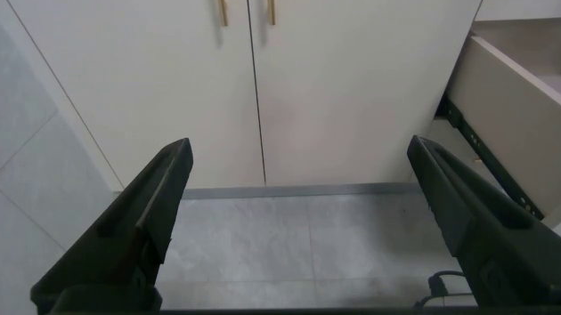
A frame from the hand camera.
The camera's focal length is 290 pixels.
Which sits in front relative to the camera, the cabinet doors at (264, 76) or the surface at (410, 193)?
cabinet doors at (264, 76)
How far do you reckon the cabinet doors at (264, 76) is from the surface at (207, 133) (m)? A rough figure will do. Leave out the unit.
0.20
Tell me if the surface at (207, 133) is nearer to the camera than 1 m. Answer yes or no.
Yes
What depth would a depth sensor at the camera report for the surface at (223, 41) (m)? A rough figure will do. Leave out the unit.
0.53
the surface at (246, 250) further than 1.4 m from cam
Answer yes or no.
No
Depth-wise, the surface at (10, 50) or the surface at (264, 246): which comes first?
surface at (10, 50)
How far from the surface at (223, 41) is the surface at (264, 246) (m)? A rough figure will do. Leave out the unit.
0.57
